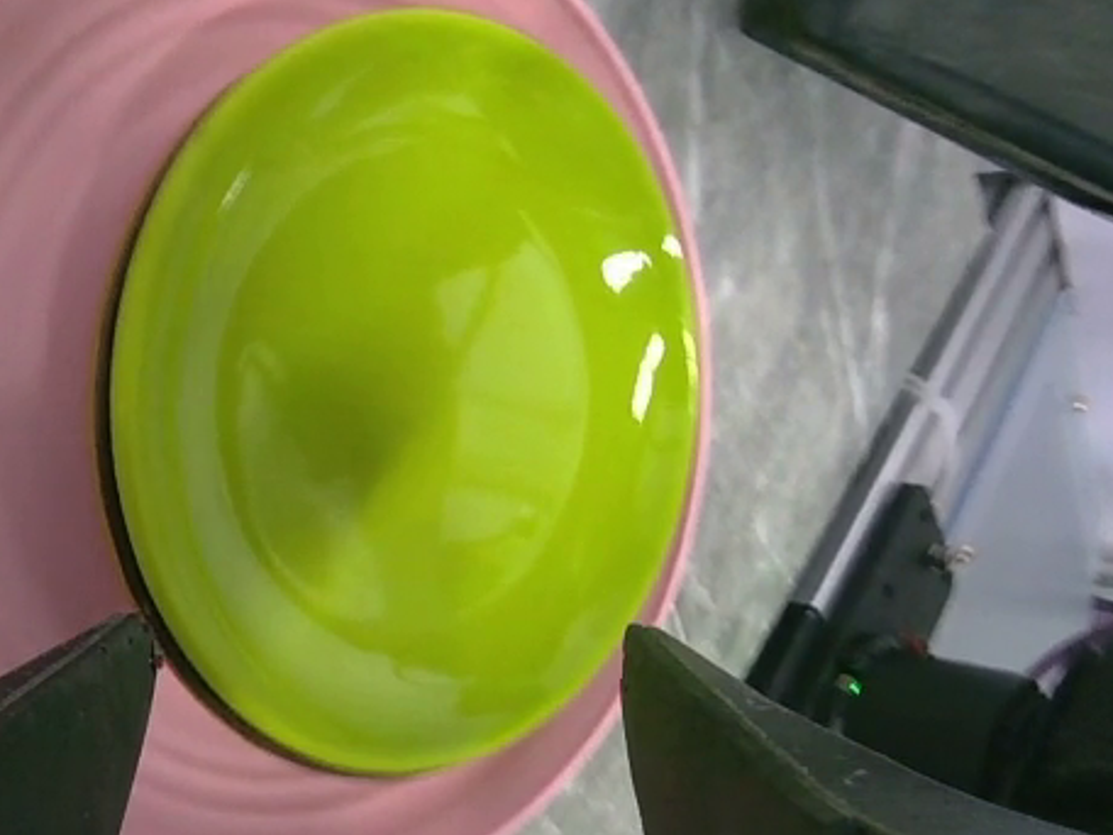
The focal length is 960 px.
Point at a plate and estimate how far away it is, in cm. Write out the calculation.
Location: (403, 430)
Endpoints: (402, 10), (402, 772)
Size in the image = 772 - 10 = 762 px
True size ~ 14.6 cm
Distance from the camera = focal length * true size / size in the image = 960 * 14.6 / 762 = 18.4 cm
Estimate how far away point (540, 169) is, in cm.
20.6
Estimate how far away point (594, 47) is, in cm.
20.8
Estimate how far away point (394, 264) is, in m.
0.191
